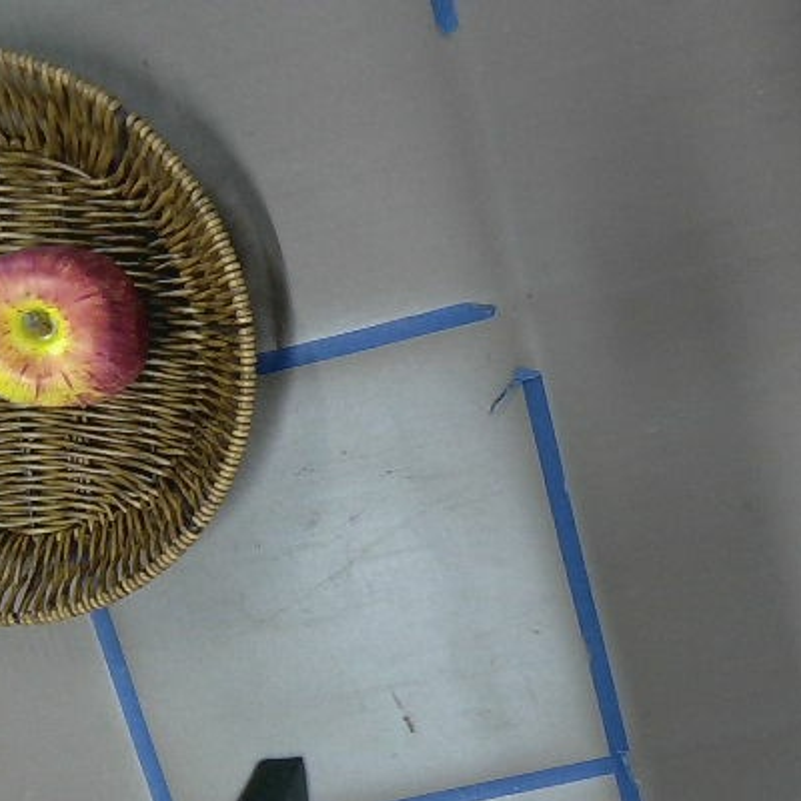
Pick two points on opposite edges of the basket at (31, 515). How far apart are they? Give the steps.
Actual span ≈ 23.4 cm
Edges: (53, 67), (53, 619)
Span in the image = 619 - 67 = 552 px
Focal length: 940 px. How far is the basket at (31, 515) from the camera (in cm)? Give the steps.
Depth = focal length * actual span / span in the image = 940 * 23.4 / 552 = 39.8 cm
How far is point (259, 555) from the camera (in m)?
0.453
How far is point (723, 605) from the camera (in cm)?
45.2
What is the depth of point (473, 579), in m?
0.453
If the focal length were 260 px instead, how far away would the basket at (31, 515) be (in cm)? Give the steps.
Depth = focal length * actual span / span in the image = 260 * 23.4 / 552 = 11.0 cm
